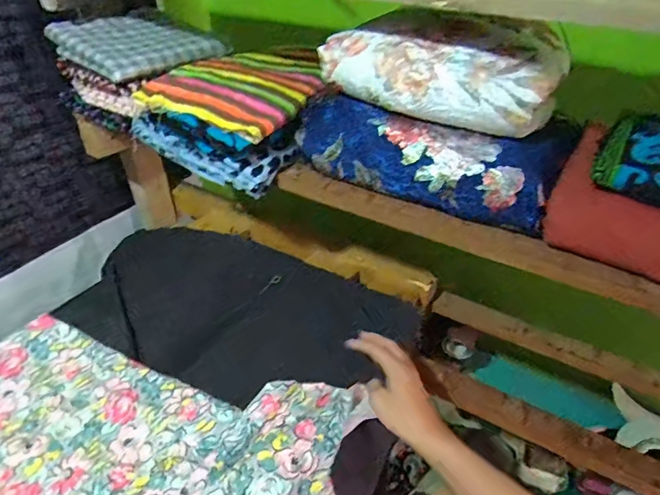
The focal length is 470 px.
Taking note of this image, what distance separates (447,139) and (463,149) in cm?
2.2

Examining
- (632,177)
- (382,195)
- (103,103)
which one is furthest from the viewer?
(103,103)

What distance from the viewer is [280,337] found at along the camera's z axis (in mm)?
698

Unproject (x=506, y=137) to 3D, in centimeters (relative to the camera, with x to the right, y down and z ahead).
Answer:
(17.5, -10.9, 46.4)

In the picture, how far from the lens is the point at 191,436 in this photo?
0.524m

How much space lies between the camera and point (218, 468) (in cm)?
48.1

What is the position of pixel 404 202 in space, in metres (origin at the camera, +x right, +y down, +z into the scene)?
(0.082, -0.049, 0.517)

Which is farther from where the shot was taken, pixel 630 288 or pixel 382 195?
pixel 382 195

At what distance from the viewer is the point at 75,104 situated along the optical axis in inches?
27.84

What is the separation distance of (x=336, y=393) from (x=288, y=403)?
55 mm

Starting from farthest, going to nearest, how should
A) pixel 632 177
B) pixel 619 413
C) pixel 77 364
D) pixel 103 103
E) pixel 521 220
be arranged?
pixel 619 413, pixel 103 103, pixel 77 364, pixel 521 220, pixel 632 177

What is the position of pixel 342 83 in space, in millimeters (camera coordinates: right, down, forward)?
(13, -176, 509)

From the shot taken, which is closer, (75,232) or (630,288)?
(630,288)

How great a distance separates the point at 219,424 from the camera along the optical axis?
53.0cm

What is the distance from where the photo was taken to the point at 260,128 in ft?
1.765

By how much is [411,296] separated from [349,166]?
271 mm

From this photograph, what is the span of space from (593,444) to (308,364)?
363 mm

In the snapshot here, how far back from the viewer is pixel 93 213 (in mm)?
888

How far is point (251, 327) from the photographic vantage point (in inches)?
27.95

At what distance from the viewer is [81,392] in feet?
1.893

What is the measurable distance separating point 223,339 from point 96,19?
497 mm

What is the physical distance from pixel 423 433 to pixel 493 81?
34.1 cm

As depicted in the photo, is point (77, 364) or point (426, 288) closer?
point (77, 364)
